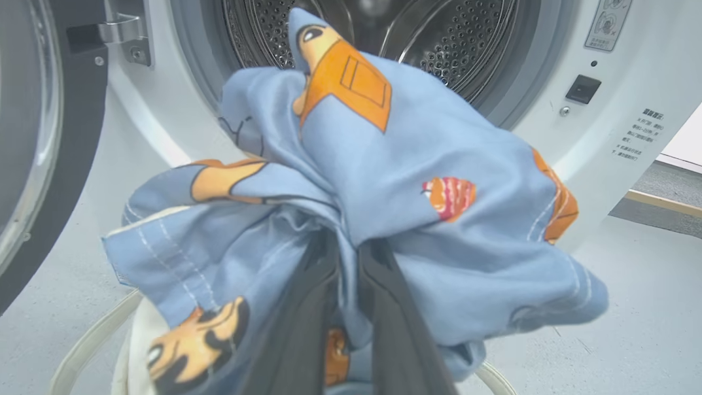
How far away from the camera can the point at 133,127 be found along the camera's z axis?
0.327 meters

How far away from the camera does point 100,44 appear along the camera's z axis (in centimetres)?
24.9

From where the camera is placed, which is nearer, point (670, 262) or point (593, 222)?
point (593, 222)

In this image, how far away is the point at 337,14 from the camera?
0.575m

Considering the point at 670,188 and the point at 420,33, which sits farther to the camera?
the point at 670,188

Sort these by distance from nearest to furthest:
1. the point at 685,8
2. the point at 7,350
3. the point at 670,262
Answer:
the point at 685,8 < the point at 7,350 < the point at 670,262

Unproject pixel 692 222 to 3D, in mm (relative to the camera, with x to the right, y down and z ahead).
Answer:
(1194, 87, 1058)

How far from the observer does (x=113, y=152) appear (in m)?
0.352

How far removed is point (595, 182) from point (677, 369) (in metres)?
0.672

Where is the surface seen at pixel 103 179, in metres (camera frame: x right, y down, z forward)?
(-0.297, -0.021, 0.382)

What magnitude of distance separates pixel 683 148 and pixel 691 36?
1.504m

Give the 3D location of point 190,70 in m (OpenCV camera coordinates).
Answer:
(-0.153, -0.120, 0.301)

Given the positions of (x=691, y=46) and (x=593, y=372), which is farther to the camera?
(x=593, y=372)

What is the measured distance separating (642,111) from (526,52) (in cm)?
11.3

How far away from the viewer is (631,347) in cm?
66.3

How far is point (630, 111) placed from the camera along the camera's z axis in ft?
0.859

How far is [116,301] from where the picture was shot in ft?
1.777

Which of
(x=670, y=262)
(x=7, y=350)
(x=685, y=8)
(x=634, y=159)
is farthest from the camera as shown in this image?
(x=670, y=262)

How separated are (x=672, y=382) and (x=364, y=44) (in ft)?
2.998

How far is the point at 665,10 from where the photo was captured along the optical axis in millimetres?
217

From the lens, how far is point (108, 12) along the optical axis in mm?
252

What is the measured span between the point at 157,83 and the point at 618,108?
0.425 m

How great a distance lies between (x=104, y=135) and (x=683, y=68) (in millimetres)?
537
